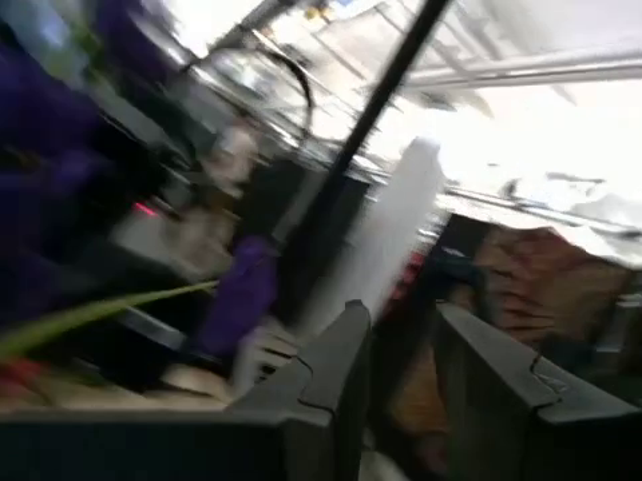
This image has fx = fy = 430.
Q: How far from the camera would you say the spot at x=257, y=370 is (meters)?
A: Roughly 0.784 m.
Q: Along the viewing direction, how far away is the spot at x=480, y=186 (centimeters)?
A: Approximately 374.9 cm.
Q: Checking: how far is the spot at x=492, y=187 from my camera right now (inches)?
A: About 144.9 in.
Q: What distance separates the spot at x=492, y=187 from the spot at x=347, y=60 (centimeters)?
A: About 172.9 cm, straight-line.
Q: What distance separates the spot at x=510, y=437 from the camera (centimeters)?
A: Roughly 6.2 cm.
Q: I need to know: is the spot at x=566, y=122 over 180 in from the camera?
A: no
